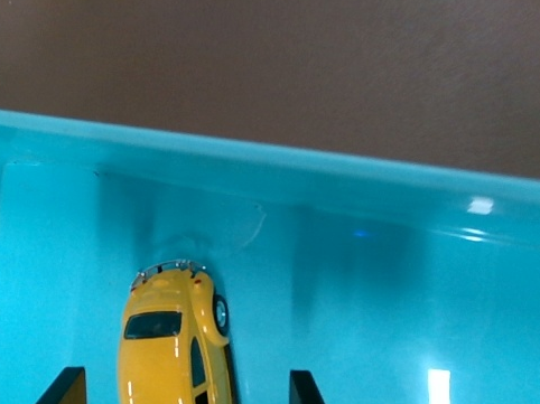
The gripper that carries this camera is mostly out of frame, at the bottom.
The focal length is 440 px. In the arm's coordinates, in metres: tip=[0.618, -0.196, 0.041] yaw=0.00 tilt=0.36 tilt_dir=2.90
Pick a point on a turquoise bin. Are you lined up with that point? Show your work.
Turquoise bin: at (411, 283)
Going straight down, the gripper lands at: (213, 364)
Error right in the image ~ 0.081 m
Error up in the image ~ 0.035 m
Image right, in the arm's axes = (cos(yaw), sin(yaw)) = (cos(0.00), sin(0.00)) = (1.000, 0.000)
Image up, in the arm's axes = (-sin(yaw), cos(yaw)) = (0.000, 1.000)
Move = error right * image right + error up * image up = 0.081 * (1.000, 0.000) + 0.035 * (0.000, 1.000) = (0.081, 0.035) m
Goal = tip + move = (0.618, -0.196) + (0.081, 0.035) = (0.699, -0.161) m
Distance to move = sqrt(0.081**2 + 0.035**2) = 0.088 m
Lined up (within 0.02 m)? 0.088 >= 0.02, so no
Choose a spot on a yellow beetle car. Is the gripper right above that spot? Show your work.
Yellow beetle car: at (175, 366)
Going straight down, the gripper lands at: (213, 364)
Error right in the image ~ -0.012 m
Error up in the image ~ 0.002 m
Image right, in the arm's axes = (cos(yaw), sin(yaw)) = (cos(0.00), sin(0.00)) = (1.000, 0.000)
Image up, in the arm's axes = (-sin(yaw), cos(yaw)) = (0.000, 1.000)
Move = error right * image right + error up * image up = -0.012 * (1.000, 0.000) + 0.002 * (0.000, 1.000) = (-0.012, 0.002) m
Goal = tip + move = (0.618, -0.196) + (-0.012, 0.002) = (0.606, -0.194) m
Distance to move = sqrt((-0.012)**2 + 0.002**2) = 0.012 m
Lined up (within 0.02 m)? 0.012 < 0.02, so yes
